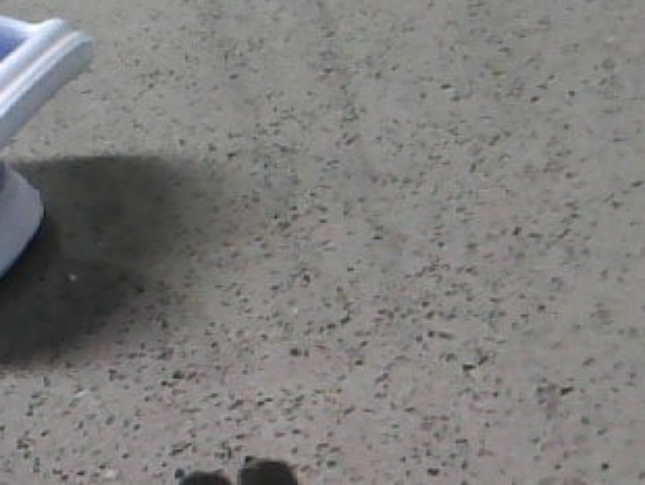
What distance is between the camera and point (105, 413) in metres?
0.261

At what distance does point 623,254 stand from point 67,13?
31.0 cm

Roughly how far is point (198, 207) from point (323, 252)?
0.054 metres

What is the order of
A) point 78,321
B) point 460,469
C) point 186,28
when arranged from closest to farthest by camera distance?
1. point 460,469
2. point 78,321
3. point 186,28

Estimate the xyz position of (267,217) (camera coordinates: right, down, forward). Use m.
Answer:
(-0.017, -0.008, 0.308)

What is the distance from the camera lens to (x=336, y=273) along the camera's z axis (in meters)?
0.279

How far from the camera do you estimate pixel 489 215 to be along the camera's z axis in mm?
281

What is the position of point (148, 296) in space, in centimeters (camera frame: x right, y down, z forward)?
(-5.1, 1.6, 29.4)

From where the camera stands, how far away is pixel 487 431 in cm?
22.5

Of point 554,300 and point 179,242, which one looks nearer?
point 554,300

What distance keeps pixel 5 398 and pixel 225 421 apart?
0.070m

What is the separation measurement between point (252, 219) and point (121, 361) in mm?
62

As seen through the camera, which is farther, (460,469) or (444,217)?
(444,217)

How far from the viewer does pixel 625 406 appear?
0.726 ft

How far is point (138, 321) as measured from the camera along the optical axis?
286mm

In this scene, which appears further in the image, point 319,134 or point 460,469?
point 319,134

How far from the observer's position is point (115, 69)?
0.414 metres

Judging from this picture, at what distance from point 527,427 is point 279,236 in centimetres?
10.3

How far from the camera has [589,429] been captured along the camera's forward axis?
0.718ft

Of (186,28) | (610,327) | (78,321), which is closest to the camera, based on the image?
(610,327)

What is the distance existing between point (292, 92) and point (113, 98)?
0.079 m

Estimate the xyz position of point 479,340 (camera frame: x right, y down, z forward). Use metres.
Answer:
(0.037, 0.023, 0.246)

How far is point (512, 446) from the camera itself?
0.723ft
